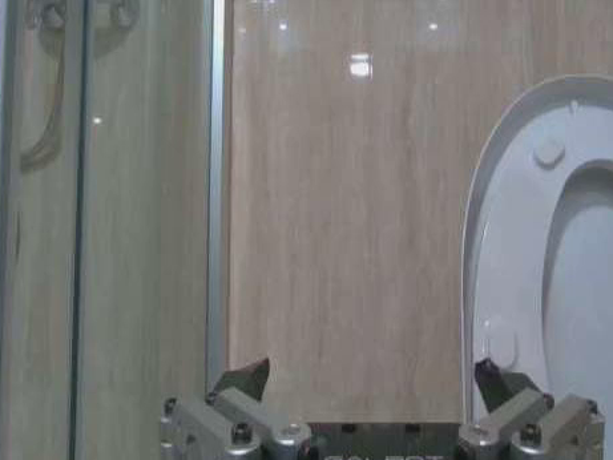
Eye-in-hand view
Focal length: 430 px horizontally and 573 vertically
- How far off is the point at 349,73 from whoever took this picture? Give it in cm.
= 88.4
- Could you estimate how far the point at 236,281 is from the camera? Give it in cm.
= 89.3
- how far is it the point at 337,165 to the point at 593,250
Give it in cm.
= 48.2
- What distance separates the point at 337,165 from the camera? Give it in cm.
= 87.5
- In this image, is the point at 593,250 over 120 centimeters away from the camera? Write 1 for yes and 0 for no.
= 0
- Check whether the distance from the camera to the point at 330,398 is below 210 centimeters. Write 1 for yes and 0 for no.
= 1
